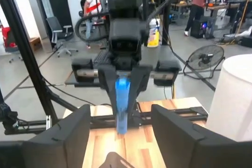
From this vantage point, how far off is the upright blue marker at [121, 105], in cm? Leave out the unit.
20.5
